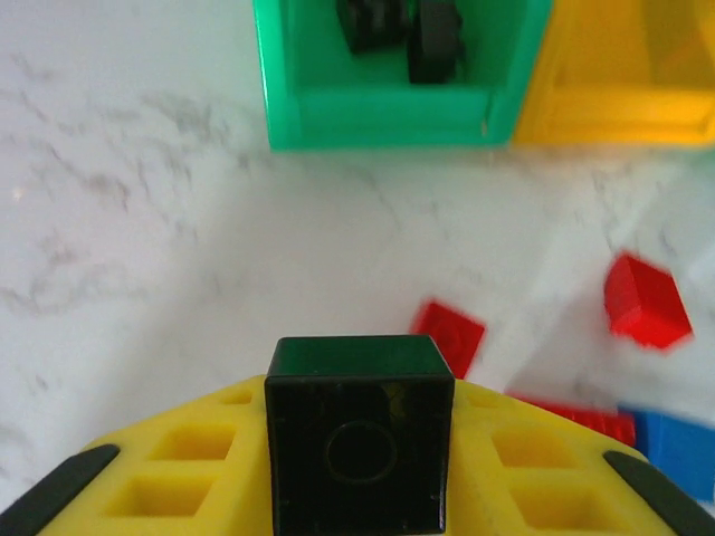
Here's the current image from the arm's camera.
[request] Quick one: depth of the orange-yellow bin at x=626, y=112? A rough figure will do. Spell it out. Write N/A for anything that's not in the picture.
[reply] Twenty-two centimetres.
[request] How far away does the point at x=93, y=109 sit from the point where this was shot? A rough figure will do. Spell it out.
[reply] Twenty-three centimetres.
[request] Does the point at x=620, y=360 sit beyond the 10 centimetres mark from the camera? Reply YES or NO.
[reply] YES.
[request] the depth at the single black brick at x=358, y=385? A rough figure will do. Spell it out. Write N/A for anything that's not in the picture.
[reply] Seven centimetres.
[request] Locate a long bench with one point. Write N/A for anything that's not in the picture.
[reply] N/A
